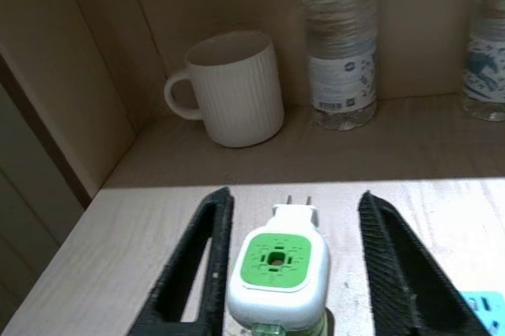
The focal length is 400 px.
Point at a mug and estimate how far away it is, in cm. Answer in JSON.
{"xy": [229, 70], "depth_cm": 37.6}
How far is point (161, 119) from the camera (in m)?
0.522
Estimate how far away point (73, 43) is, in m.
0.391
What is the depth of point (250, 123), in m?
0.419
